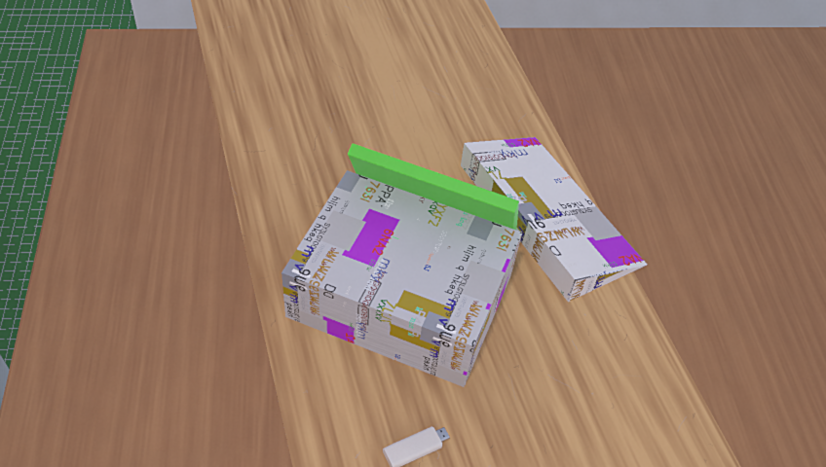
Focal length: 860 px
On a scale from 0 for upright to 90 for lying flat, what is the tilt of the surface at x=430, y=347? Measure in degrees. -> ~0 degrees.
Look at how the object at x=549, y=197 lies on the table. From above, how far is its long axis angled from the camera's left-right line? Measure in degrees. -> ~60 degrees.
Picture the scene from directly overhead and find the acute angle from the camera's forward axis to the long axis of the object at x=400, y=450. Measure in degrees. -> ~58 degrees.
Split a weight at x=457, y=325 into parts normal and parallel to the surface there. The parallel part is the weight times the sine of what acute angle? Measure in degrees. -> ~0 degrees.
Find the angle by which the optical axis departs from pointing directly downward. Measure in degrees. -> ~39 degrees.
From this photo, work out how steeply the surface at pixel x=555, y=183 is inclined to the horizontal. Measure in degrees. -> ~19 degrees.
